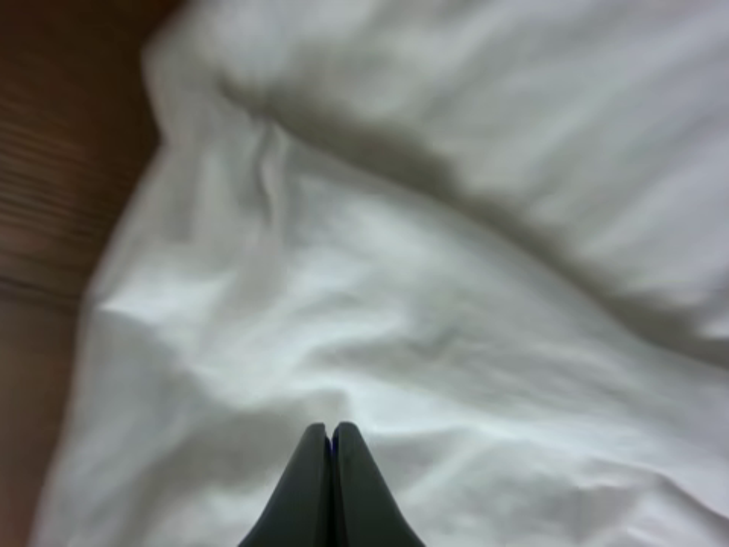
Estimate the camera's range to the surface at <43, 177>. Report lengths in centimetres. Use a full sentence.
The camera is separated from the surface at <43, 177> by 11.3 cm.

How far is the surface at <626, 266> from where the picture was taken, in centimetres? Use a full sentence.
The camera is separated from the surface at <626, 266> by 15.8 cm.

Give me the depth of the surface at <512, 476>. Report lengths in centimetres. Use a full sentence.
In camera coordinates, the surface at <512, 476> has a depth of 17.5 cm.

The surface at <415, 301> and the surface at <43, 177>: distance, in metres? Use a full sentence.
Measured point to point, the surface at <415, 301> and the surface at <43, 177> are 0.102 m apart.

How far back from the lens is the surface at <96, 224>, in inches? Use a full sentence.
Measured from the camera, the surface at <96, 224> is 4.7 in away.

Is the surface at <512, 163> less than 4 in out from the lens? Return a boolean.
false

